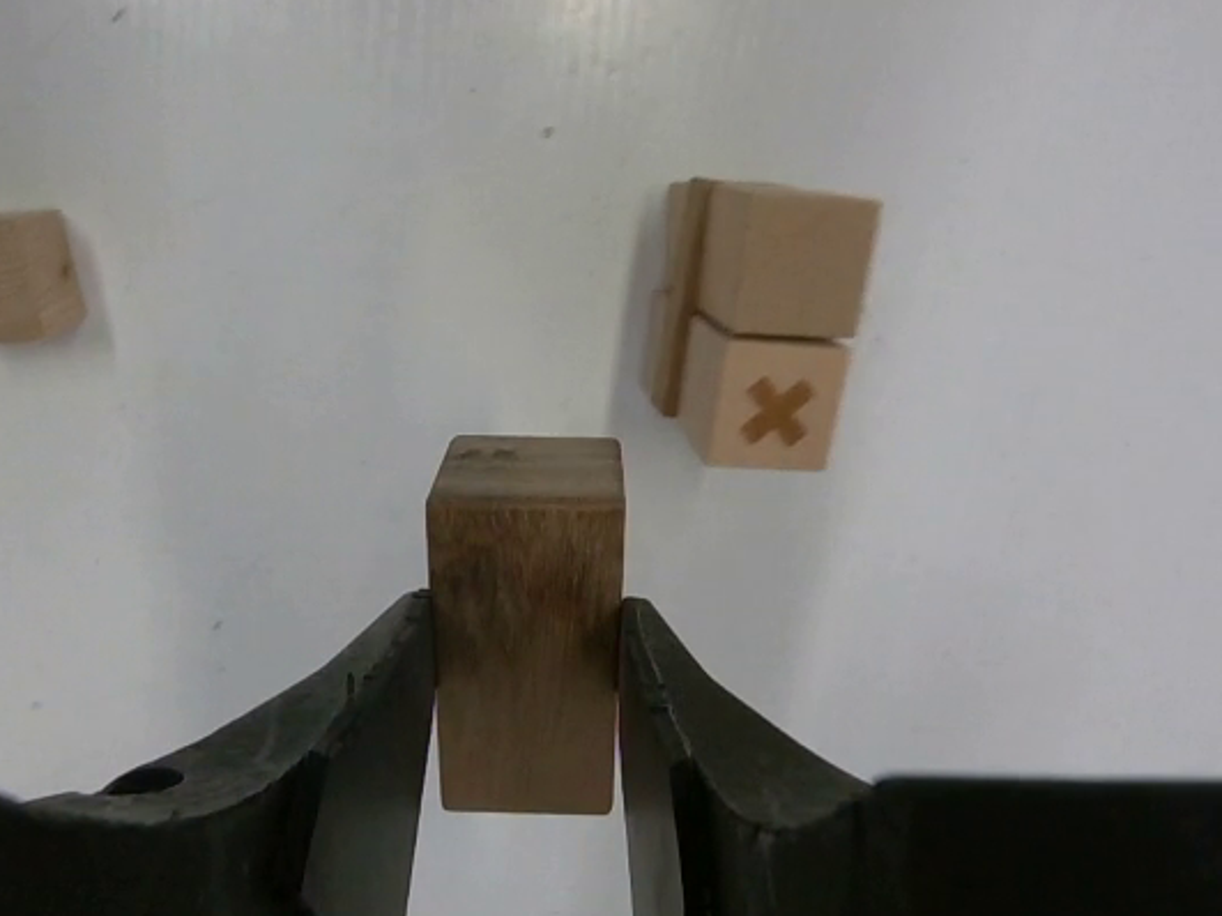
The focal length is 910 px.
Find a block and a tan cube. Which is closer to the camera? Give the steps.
Block: pixel (523, 507), depth ≈ 13.3 cm
Tan cube: pixel (762, 397), depth ≈ 20.3 cm
Compare the depths: 13.3 < 20.3
Closer to the camera: block
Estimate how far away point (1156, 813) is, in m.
0.033
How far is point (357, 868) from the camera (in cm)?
9.2
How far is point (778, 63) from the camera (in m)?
0.247
